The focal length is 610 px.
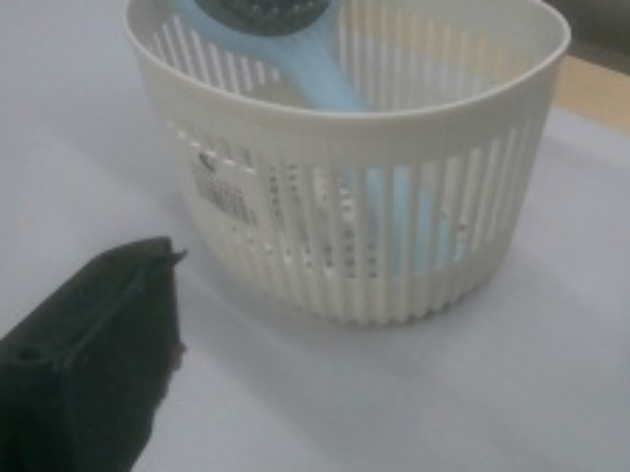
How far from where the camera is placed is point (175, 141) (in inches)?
8.50

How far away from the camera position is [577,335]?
0.231m

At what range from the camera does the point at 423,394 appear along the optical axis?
8.58 inches

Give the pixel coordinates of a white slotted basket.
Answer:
(361, 217)

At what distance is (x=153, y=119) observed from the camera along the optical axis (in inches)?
14.21

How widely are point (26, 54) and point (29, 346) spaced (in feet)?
1.374

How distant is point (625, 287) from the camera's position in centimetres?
24.5

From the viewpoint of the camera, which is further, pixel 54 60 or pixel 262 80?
pixel 54 60

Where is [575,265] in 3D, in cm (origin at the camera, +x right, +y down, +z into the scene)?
(11.2, 1.3, 25.6)

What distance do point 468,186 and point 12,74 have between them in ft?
1.115

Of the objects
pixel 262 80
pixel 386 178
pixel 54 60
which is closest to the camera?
pixel 386 178

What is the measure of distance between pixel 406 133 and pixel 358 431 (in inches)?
4.14

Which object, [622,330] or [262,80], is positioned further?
[262,80]

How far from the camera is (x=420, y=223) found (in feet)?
0.646

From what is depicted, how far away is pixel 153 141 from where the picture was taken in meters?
0.345

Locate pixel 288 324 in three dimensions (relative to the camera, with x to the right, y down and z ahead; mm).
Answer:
(-10, 35, 245)

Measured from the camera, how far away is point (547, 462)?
196 millimetres

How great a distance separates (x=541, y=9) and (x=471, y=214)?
0.076 meters
